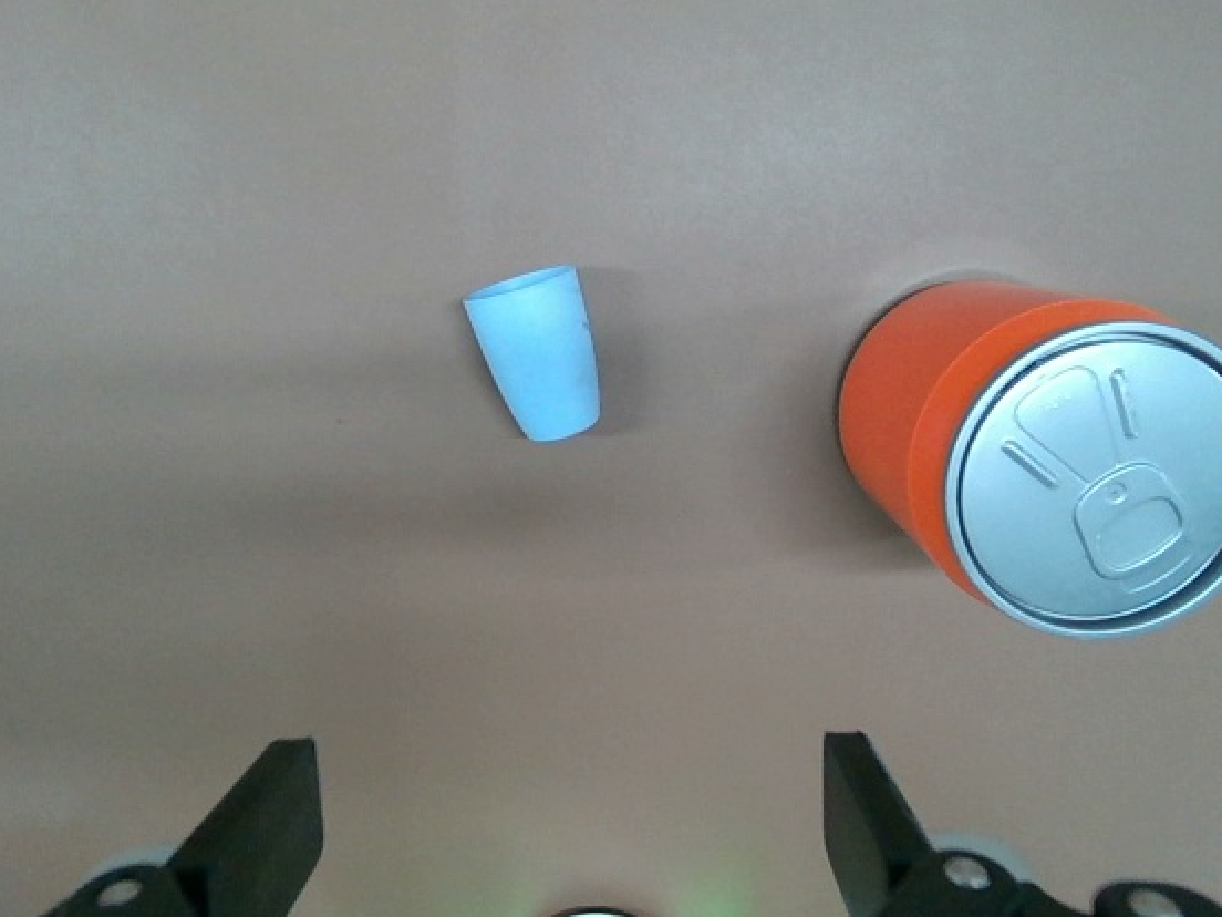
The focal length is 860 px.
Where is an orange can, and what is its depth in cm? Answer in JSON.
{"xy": [1070, 448], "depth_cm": 41.8}
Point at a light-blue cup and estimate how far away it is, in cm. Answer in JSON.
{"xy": [527, 320], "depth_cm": 53.4}
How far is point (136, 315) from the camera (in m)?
0.618
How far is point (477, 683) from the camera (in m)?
0.683
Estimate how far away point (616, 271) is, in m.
0.602
